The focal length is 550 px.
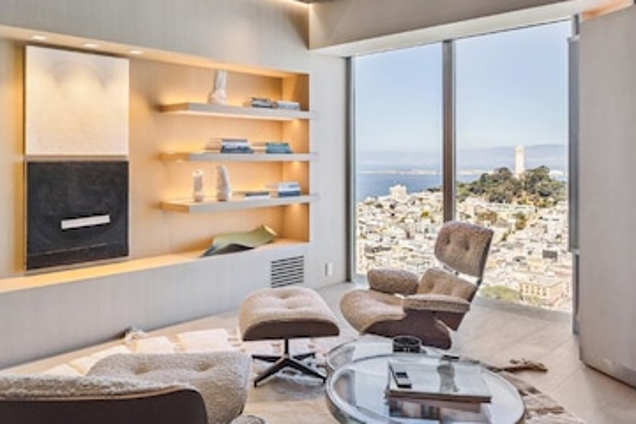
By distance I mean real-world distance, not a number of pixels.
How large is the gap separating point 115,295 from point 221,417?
7.00 ft

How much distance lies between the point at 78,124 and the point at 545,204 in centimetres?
375

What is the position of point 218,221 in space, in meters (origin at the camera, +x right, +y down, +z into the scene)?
(-0.94, 0.08, 5.14)

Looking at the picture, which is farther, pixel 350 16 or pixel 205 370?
pixel 350 16

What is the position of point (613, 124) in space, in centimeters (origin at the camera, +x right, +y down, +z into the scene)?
(183, -55, 342)

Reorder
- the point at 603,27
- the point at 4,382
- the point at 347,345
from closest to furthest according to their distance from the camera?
the point at 4,382 < the point at 347,345 < the point at 603,27

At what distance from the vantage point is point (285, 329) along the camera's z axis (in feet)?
10.4

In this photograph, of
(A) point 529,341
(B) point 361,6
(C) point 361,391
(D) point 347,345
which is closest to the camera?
(C) point 361,391

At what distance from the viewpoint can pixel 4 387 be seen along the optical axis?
1288mm

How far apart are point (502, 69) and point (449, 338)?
2.52 metres

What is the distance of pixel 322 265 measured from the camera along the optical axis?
5.67 m

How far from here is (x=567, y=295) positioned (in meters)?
4.57

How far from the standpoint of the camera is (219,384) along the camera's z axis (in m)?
2.33

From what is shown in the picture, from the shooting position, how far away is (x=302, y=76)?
542 cm

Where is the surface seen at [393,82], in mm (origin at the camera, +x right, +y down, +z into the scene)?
(762, -1334, 5502)

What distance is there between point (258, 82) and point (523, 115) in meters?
2.49

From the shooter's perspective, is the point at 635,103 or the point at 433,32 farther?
the point at 433,32

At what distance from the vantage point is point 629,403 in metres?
3.18

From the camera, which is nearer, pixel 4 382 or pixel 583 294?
pixel 4 382

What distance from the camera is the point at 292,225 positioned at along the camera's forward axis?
5.67m

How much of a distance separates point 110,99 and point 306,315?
2.31 metres

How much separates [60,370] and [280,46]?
3229mm

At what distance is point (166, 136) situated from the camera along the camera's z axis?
4.68m
